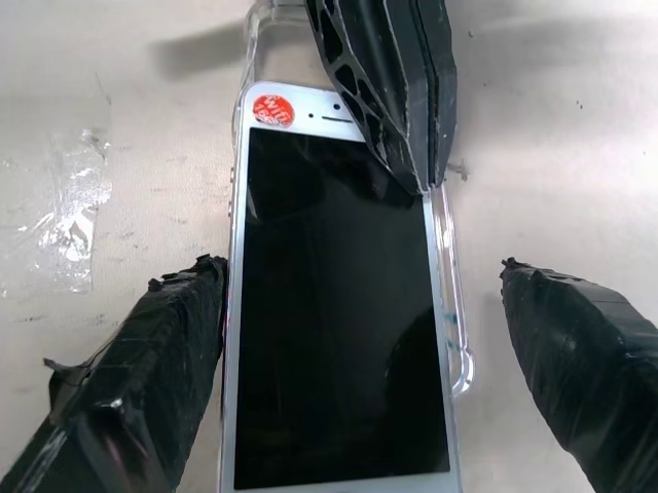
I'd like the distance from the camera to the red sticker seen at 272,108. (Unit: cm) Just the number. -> 11.8
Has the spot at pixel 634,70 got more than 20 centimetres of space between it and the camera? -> no
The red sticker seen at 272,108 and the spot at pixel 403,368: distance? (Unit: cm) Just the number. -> 8.1
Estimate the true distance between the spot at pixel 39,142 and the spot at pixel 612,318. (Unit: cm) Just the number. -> 13.9
